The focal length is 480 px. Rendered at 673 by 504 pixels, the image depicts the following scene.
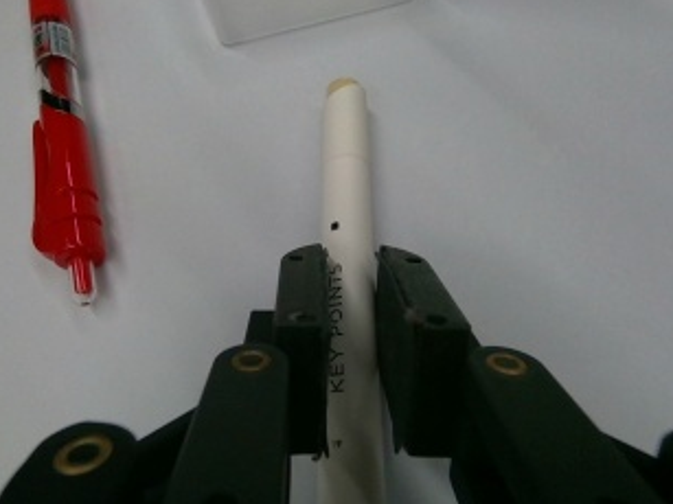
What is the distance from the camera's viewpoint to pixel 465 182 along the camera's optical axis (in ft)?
0.438

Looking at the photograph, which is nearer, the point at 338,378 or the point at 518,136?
the point at 338,378

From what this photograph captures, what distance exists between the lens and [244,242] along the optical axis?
122 millimetres

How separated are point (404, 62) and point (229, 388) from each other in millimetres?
126

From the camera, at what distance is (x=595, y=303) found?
0.120 m

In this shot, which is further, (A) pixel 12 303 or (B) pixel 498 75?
(B) pixel 498 75

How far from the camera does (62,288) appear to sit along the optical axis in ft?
0.372

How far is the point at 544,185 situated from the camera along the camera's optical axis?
0.135 meters

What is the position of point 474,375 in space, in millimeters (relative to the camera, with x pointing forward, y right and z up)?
(66, 19, -17)

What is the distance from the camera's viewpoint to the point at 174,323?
0.111m

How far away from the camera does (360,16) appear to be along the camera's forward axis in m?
0.162

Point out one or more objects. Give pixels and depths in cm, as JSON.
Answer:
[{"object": "white pen", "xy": [347, 207], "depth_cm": 9.9}]

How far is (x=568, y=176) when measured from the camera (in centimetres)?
13.7

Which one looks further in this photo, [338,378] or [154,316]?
[154,316]

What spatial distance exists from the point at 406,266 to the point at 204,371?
53mm

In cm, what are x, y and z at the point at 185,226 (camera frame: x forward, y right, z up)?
(12.3, -4.0, 0.7)

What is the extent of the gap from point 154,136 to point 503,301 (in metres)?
0.105

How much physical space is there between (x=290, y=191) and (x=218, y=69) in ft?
0.171
